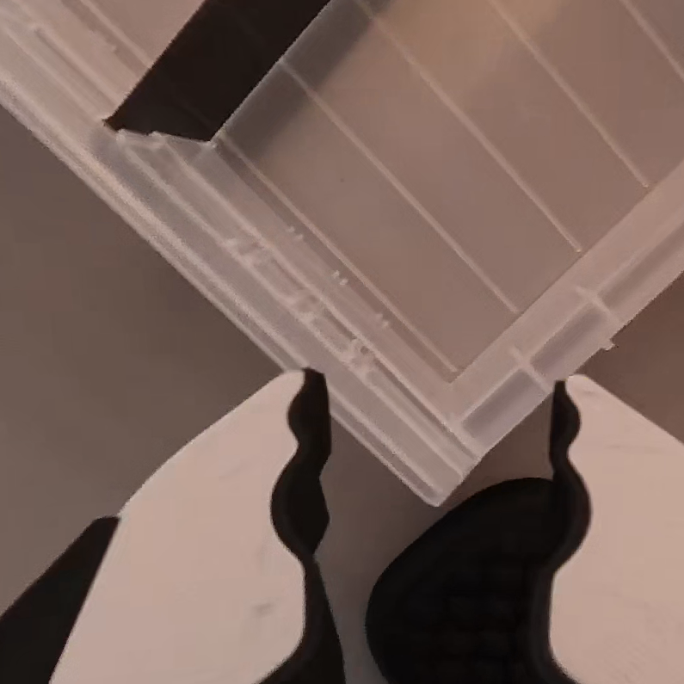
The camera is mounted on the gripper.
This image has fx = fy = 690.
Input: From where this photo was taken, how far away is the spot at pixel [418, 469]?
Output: approximately 19.4 centimeters
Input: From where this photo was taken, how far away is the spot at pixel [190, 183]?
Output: approximately 22.7 centimeters
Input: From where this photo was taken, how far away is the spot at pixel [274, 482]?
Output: approximately 9.8 centimeters
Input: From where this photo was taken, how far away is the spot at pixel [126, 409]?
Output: approximately 30.5 centimeters
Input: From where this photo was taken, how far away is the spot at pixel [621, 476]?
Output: approximately 9.2 centimeters
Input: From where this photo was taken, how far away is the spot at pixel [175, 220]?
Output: approximately 19.8 centimeters
